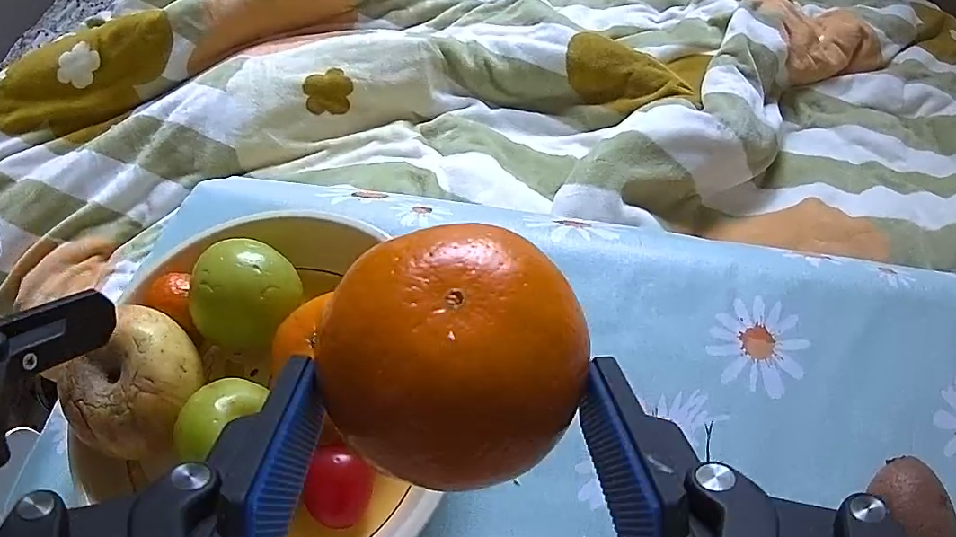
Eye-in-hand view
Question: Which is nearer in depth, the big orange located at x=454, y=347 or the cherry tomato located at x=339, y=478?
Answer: the big orange

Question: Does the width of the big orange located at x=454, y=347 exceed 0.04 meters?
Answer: yes

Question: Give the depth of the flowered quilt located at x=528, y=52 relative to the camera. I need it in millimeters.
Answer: roughly 645 millimeters

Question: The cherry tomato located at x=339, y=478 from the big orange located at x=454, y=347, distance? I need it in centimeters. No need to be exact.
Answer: roughly 13 centimeters

